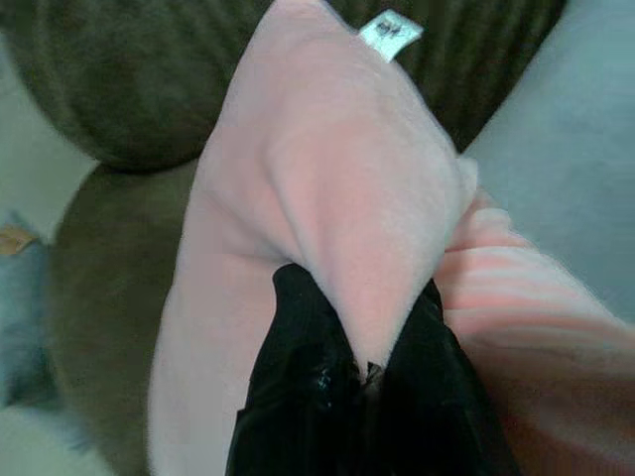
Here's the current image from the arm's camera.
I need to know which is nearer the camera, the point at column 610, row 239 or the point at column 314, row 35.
The point at column 314, row 35.
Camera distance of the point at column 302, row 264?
About 7.8 cm.
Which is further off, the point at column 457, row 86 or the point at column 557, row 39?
The point at column 457, row 86.
